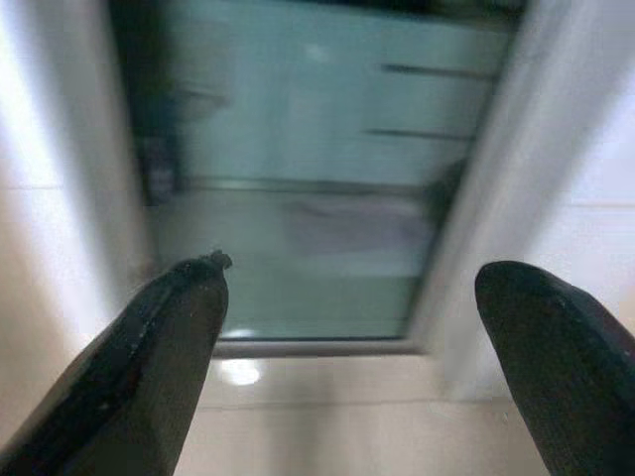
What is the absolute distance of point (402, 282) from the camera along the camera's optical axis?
94.3cm

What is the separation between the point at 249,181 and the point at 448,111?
418 mm

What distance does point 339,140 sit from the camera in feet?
2.67

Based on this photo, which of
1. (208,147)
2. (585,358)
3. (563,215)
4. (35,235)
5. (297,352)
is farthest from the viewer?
(297,352)

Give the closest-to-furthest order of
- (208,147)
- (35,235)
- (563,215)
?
1. (35,235)
2. (563,215)
3. (208,147)

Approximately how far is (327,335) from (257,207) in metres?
0.38

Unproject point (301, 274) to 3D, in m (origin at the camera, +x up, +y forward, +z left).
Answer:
(-0.081, 0.896, 0.041)

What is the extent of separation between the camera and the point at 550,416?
7.2cm

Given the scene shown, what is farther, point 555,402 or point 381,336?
point 381,336

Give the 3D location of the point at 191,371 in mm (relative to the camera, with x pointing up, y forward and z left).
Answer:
(-26, 78, 25)

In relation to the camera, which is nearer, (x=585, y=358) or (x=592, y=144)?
(x=585, y=358)

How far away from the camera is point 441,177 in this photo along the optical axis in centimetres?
83.3

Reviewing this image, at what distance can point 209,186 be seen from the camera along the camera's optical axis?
2.738 ft

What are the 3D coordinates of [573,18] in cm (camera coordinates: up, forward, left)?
(31.4, 57.5, -36.4)

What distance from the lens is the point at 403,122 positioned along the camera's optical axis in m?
0.79

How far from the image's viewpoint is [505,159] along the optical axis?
723mm

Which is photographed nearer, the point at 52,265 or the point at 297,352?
the point at 52,265

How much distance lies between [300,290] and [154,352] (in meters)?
0.86

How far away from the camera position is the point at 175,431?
2.81 inches

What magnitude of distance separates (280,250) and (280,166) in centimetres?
18.0

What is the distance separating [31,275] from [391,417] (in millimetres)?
778

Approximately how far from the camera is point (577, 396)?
0.07m

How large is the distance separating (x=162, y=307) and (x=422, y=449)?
0.97 meters
